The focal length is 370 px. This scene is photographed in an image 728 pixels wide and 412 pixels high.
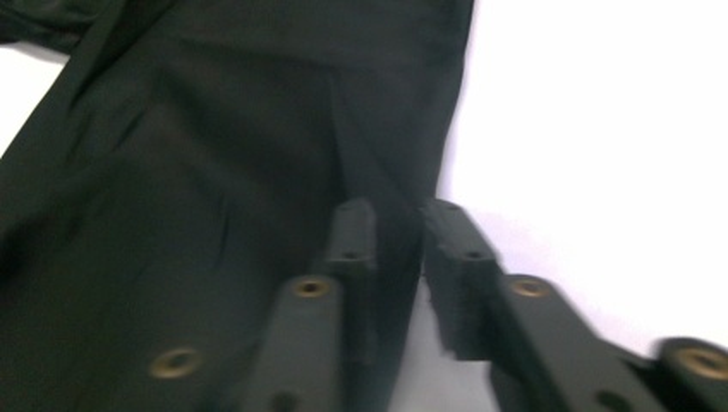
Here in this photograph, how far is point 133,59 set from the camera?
201 mm

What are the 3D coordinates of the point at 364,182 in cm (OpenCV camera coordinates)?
(0.1, -0.8, 13.9)

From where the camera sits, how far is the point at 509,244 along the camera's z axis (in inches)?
5.03

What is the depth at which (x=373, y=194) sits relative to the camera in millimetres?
134

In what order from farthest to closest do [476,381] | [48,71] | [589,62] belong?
[48,71]
[589,62]
[476,381]

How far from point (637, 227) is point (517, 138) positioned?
0.173 ft

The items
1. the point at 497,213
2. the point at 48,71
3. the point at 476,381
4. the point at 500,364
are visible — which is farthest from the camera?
the point at 48,71

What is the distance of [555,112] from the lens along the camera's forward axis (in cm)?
15.5

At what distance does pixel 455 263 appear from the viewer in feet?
0.236

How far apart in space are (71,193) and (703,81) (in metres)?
0.270

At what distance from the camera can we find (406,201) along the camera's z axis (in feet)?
0.419

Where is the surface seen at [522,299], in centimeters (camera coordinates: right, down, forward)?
(2.7, 1.6, 6.4)

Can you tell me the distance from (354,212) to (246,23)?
16.4 cm

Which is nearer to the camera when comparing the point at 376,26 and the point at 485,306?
the point at 485,306

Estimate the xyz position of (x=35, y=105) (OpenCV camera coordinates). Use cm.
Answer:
(-18.1, -5.5, 20.4)

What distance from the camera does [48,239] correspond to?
144 mm

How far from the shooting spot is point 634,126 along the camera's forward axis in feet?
0.481

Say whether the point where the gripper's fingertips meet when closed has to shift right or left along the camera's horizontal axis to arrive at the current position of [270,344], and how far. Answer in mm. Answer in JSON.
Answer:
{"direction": "left", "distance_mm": 23}

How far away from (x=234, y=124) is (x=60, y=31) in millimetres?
161

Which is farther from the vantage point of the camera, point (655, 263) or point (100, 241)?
point (100, 241)

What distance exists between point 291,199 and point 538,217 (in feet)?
0.297

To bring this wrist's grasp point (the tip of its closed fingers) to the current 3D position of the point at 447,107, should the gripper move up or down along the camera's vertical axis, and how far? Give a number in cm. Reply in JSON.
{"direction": "up", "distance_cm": 4.8}

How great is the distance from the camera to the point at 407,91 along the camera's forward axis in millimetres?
168

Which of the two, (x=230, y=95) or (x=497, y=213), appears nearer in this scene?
(x=497, y=213)

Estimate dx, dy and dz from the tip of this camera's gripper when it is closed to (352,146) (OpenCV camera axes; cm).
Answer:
(-1.3, -3.1, 4.2)

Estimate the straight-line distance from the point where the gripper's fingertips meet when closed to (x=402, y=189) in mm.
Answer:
24

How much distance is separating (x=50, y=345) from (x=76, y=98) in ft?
0.438
